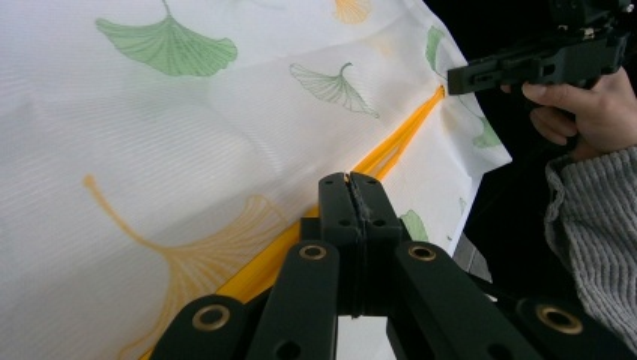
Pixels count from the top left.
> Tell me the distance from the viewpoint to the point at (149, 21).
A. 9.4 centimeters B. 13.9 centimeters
B
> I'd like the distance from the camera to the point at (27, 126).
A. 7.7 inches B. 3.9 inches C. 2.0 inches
B
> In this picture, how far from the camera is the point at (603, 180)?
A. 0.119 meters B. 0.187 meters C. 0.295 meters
C
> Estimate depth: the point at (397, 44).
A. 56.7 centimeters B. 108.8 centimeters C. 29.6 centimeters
C
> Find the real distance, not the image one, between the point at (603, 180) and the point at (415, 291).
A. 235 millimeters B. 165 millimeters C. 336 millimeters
C
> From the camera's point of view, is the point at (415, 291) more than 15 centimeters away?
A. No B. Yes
A
